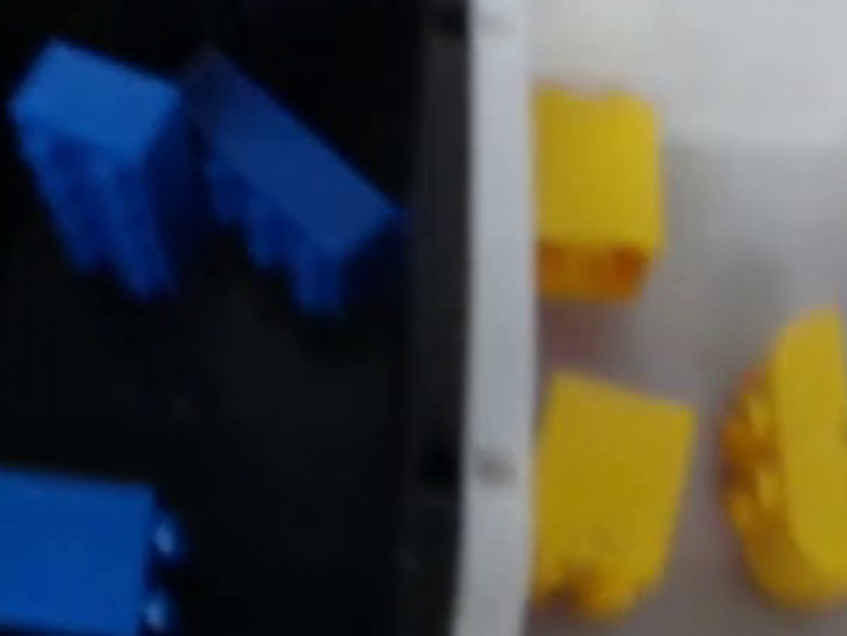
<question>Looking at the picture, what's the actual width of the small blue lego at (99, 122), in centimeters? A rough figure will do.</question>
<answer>roughly 3 centimeters</answer>
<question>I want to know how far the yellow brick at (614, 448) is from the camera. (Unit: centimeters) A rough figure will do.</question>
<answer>roughly 23 centimeters</answer>
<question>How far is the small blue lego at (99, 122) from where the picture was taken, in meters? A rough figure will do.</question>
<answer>roughly 0.24 meters</answer>
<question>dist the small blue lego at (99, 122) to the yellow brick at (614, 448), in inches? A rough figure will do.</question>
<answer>roughly 5 inches</answer>
